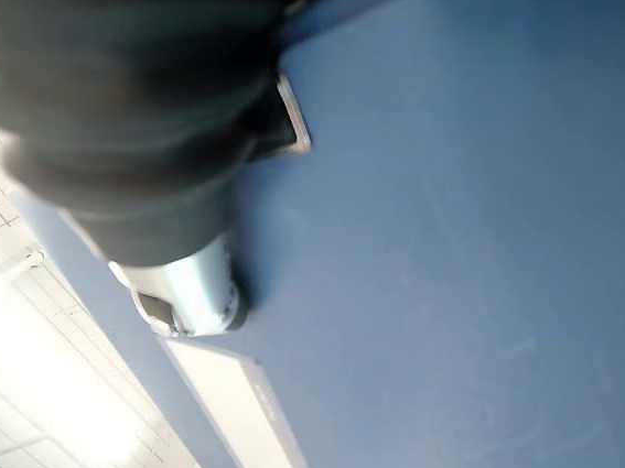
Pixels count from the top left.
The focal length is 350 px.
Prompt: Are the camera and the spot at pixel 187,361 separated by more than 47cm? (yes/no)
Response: no

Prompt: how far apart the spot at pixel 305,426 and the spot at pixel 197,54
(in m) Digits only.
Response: 0.182

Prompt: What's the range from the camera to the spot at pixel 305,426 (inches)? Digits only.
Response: 7.2

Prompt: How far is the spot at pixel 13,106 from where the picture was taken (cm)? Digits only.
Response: 5.7

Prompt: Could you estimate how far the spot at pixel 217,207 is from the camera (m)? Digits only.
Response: 0.088

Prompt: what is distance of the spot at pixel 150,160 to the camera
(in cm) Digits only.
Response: 6.7

